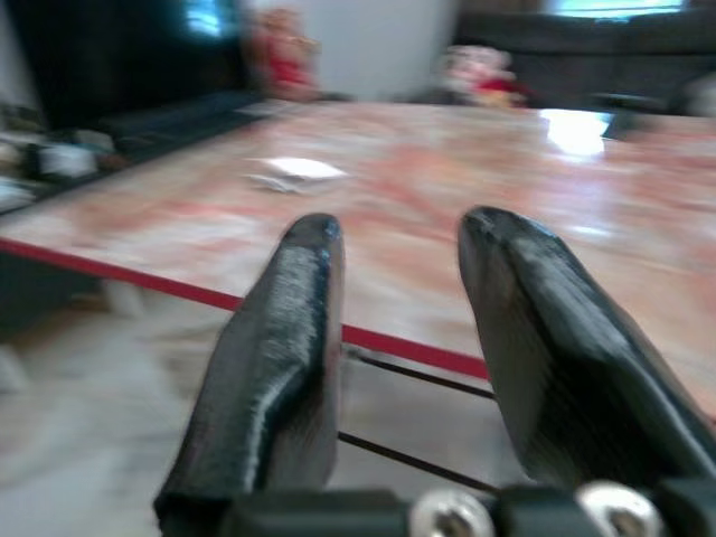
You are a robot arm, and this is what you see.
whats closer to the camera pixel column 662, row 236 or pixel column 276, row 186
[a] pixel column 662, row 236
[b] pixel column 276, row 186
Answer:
[a] pixel column 662, row 236
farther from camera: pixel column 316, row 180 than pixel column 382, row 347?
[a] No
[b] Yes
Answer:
[b] Yes
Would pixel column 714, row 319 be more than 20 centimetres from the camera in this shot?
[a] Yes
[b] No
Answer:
[a] Yes
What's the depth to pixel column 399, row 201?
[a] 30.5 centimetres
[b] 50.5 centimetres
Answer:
[b] 50.5 centimetres
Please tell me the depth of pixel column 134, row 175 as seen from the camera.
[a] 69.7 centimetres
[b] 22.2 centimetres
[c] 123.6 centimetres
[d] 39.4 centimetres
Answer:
[a] 69.7 centimetres
